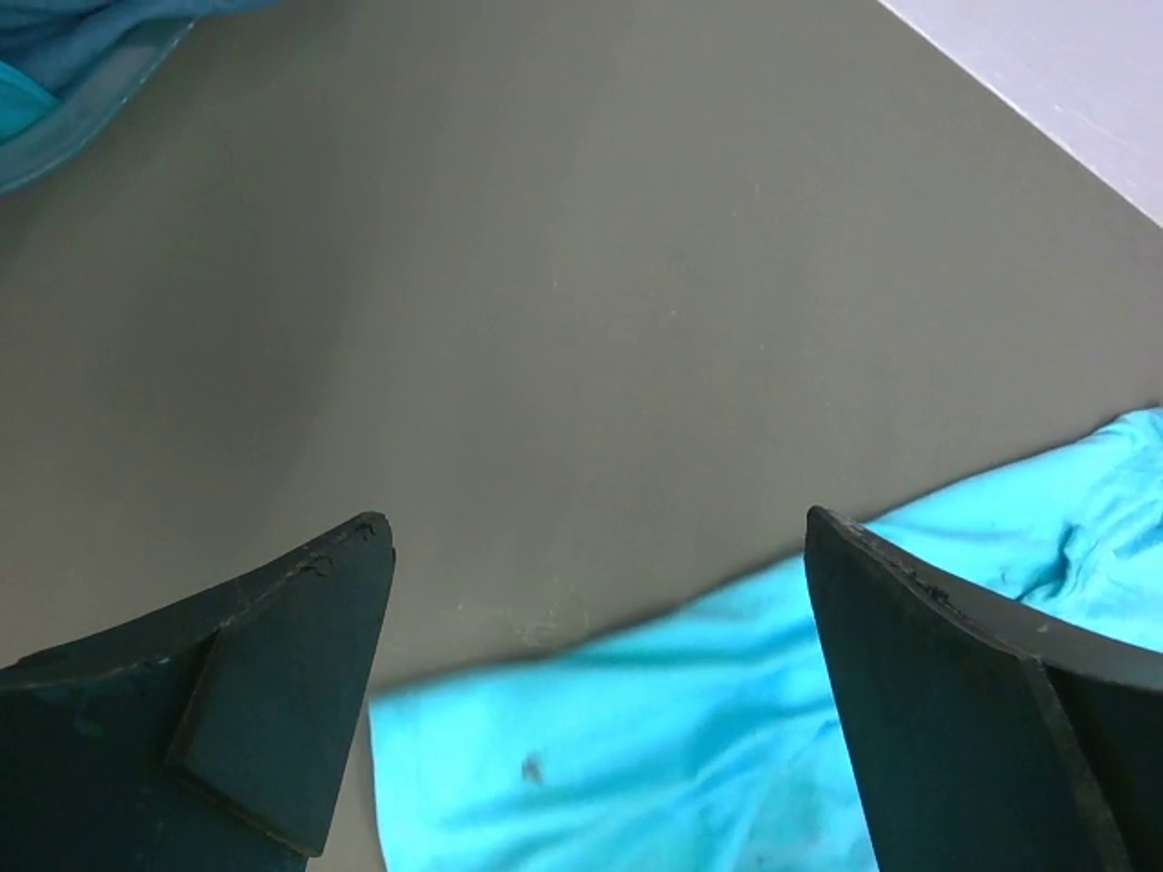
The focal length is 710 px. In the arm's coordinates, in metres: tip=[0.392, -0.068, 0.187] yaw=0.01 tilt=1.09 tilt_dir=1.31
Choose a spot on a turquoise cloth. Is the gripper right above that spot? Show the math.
Turquoise cloth: pixel (39, 100)
Going straight down, the gripper lands at: (416, 536)
Offset right in the image ≈ -0.126 m
Offset up in the image ≈ 0.120 m
Image right, in the arm's axes = (cos(yaw), sin(yaw)) = (cos(0.01), sin(0.01)) = (1.000, 0.010)
Image up, in the arm's axes = (-sin(yaw), cos(yaw)) = (-0.010, 1.000)
Move = offset right × image right + offset up × image up = -0.126 × (1.000, 0.010) + 0.120 × (-0.010, 1.000) = (-0.127, 0.119) m
New position = tip + move = (0.392, -0.068) + (-0.127, 0.119) = (0.265, 0.051) m
Length of the move = √((-0.127)² + 0.119²) = 0.174 m
Lined up (within 0.02 m)? 0.174 ≥ 0.02, so no
